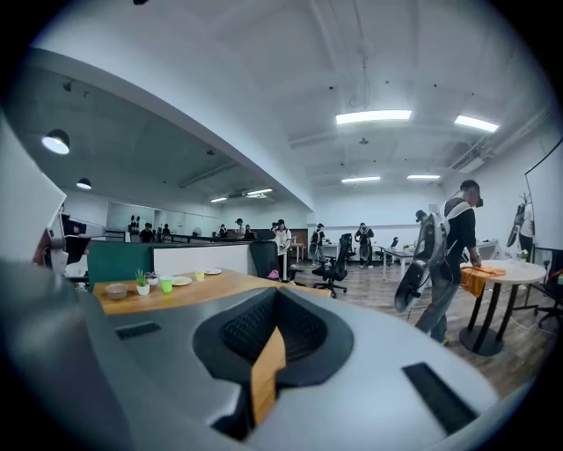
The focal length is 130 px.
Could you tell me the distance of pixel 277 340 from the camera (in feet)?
1.117

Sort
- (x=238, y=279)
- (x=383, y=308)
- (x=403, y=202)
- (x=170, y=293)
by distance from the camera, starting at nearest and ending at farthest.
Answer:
(x=170, y=293), (x=238, y=279), (x=383, y=308), (x=403, y=202)

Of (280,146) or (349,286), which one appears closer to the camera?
(349,286)

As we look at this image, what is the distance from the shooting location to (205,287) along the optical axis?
68.7 centimetres

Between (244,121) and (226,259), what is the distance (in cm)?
196.0

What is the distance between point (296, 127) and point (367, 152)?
2.419 meters

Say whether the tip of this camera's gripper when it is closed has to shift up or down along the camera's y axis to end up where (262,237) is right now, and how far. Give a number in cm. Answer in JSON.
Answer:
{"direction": "down", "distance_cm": 16.3}

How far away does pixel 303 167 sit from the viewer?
15.368 ft

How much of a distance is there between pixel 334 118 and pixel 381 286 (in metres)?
3.697

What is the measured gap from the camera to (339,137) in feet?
9.935

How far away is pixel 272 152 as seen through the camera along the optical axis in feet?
8.523

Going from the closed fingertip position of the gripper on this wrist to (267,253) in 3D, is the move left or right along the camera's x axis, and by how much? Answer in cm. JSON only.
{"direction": "left", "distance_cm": 16.1}

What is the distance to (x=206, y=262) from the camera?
3.603ft

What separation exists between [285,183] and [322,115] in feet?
5.945

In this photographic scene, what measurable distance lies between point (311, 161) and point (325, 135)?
1.291 meters

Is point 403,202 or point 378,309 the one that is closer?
point 378,309

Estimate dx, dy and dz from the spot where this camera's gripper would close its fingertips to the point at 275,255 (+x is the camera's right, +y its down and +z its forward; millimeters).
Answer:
(-57, 434, 1748)

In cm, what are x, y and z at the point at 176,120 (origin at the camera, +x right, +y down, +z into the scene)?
(-104.3, -102.0, 92.7)

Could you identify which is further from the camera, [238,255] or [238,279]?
[238,255]

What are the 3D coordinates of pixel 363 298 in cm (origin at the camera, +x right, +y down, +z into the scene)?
(134.2, 122.9, 175.3)

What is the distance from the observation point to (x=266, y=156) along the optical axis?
2386 mm

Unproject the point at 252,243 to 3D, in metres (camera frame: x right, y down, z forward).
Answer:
(-0.346, 0.276, 1.643)

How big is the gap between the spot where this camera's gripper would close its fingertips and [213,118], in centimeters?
178.4

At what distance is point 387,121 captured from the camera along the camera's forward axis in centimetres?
214.8

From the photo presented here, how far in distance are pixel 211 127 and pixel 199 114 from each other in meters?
0.199

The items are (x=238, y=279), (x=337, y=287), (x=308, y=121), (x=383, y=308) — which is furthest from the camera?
(x=308, y=121)

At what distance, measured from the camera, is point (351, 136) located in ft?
9.496
